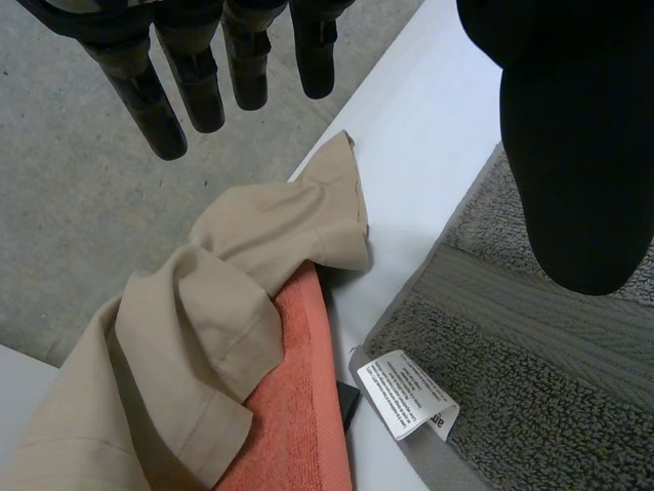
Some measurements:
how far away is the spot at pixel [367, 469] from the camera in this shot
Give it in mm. It's roughly 205mm from the lens.
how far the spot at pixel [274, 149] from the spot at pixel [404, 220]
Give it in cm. approx 38.7cm
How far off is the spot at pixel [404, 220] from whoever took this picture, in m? 0.317m.
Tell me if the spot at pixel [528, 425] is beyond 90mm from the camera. yes
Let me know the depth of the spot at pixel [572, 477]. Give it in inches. Maybe 5.7in.
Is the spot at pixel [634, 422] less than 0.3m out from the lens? yes
